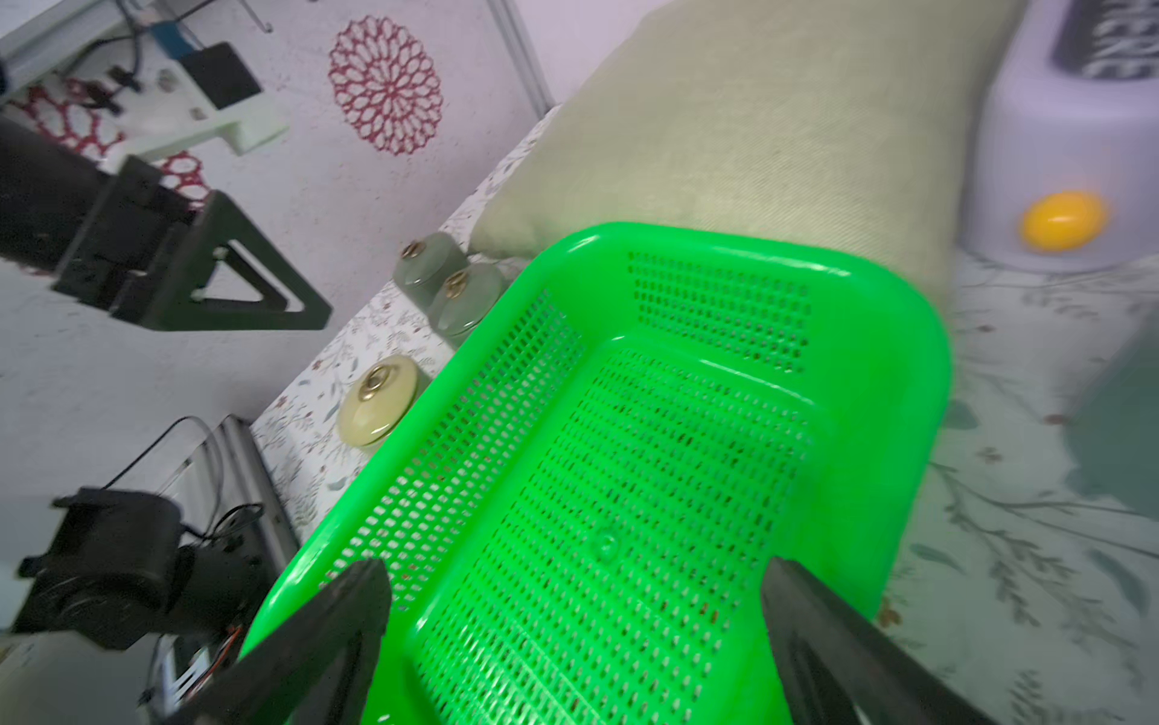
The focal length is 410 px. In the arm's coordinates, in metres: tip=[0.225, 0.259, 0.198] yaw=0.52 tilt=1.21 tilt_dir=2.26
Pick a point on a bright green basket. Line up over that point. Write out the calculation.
Bright green basket: pixel (678, 418)
Where the gripper would land: (715, 671)
Gap right in the picture ≈ 0.006 m, ignoring height (the point only appears left of the landing spot because of the viewpoint)
Gap up in the picture ≈ 0.147 m
Picture right, in the arm's axes = (cos(yaw), sin(yaw)) = (cos(0.52), sin(0.52)) = (0.868, 0.497)
Picture up, in the arm's axes = (-sin(yaw), cos(yaw)) = (-0.497, 0.868)
Move = gap right * picture right + gap up * picture up = 0.006 * (0.868, 0.497) + 0.147 * (-0.497, 0.868) = (-0.068, 0.131) m
New position = tip + move = (0.225, 0.259) + (-0.068, 0.131) = (0.157, 0.390) m
Length of the move = sqrt((-0.068)^2 + 0.131^2) = 0.148 m
Lined up to begin with (within 0.02 m)? 0.148 >= 0.02, so no
